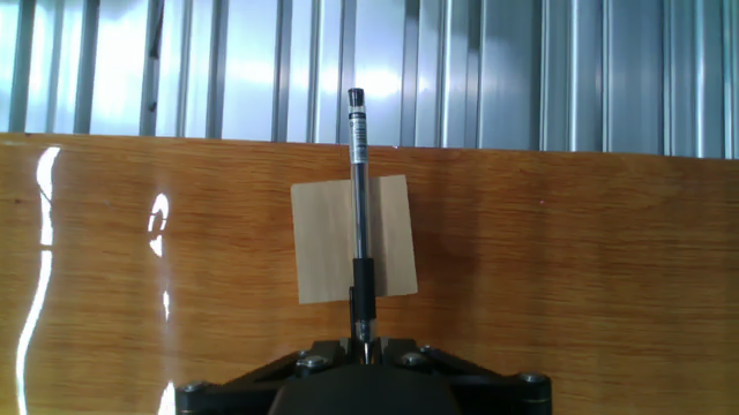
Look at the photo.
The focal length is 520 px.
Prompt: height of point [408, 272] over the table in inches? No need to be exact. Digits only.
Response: 2

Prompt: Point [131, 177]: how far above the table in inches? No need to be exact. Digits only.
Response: 0

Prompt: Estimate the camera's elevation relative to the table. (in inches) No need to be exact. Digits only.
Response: 12

